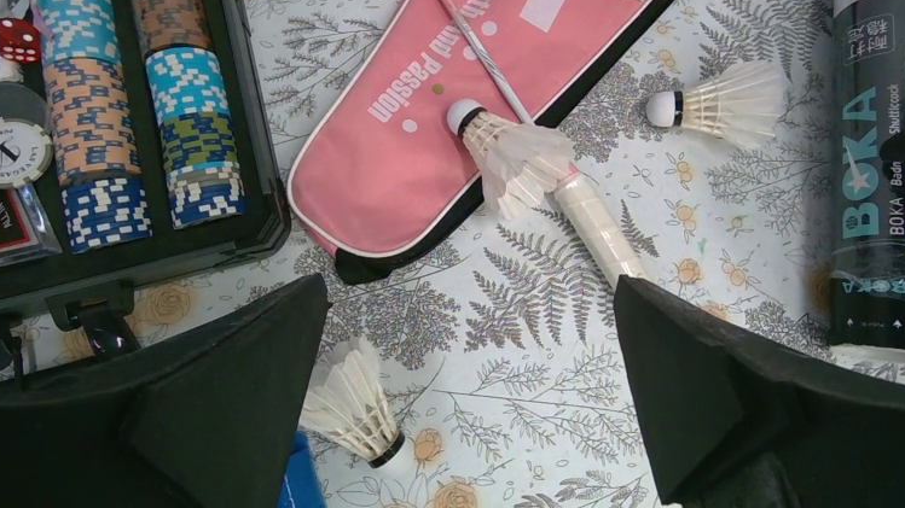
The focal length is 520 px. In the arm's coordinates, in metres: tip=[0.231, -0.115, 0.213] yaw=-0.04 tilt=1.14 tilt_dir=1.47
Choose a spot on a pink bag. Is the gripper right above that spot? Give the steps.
Pink bag: pixel (382, 179)
Where the gripper would land: (429, 332)
Offset right in the image ≈ -0.036 m
Offset up in the image ≈ 0.097 m
Image right, in the arm's axes = (cos(yaw), sin(yaw)) = (cos(-0.04), sin(-0.04)) = (0.999, -0.040)
Image up, in the arm's axes = (-sin(yaw), cos(yaw)) = (0.040, 0.999)
Move = offset right · image right + offset up · image up = -0.036 · (0.999, -0.040) + 0.097 · (0.040, 0.999) = (-0.032, 0.098) m
Goal = tip + move = (0.231, -0.115) + (-0.032, 0.098) = (0.199, -0.017) m
Distance to move = √((-0.032)² + 0.098²) = 0.103 m
Lined up (within 0.02 m)? 0.103 ≥ 0.02, so no
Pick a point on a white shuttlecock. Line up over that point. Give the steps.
White shuttlecock: pixel (731, 109)
Where the gripper would land: (429, 332)
Offset right in the image ≈ 0.206 m
Offset up in the image ≈ 0.155 m
Image right, in the arm's axes = (cos(yaw), sin(yaw)) = (cos(-0.04), sin(-0.04)) = (0.999, -0.040)
Image up, in the arm's axes = (-sin(yaw), cos(yaw)) = (0.040, 0.999)
Move = offset right · image right + offset up · image up = 0.206 · (0.999, -0.040) + 0.155 · (0.040, 0.999) = (0.212, 0.147) m
Goal = tip + move = (0.231, -0.115) + (0.212, 0.147) = (0.443, 0.032) m
Distance to move = √(0.212² + 0.147²) = 0.258 m
Lined up to begin with (within 0.02 m)? 0.258 ≥ 0.02, so no
